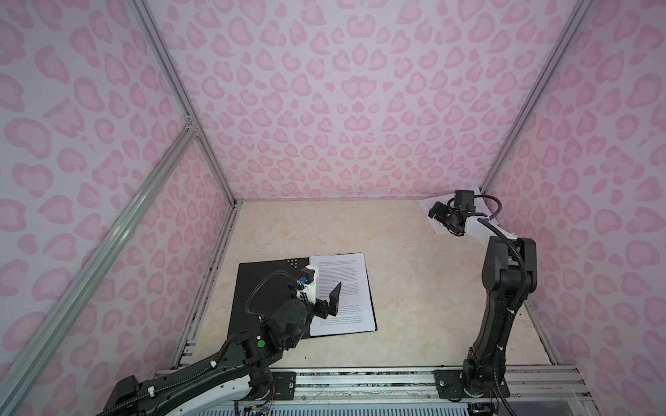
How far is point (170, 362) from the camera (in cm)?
83.8
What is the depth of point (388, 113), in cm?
95.4
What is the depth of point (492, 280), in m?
0.58
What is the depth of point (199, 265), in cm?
101.6
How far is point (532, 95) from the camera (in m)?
0.88
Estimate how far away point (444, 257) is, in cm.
103.3
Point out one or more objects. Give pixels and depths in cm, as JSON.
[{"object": "aluminium base rail", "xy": [523, 383], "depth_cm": 76.2}]
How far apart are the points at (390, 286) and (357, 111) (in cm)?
65.5
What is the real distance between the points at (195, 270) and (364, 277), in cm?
64.3
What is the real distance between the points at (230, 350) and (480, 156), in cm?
113.2
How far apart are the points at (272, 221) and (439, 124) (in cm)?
79.6
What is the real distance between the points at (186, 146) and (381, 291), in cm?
83.9
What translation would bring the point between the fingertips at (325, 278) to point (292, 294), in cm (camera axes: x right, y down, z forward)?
-8.1, 2.5, -7.0
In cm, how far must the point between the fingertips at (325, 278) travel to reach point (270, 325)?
21.1
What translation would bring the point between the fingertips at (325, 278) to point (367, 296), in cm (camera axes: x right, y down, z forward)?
13.8, 10.1, 17.4
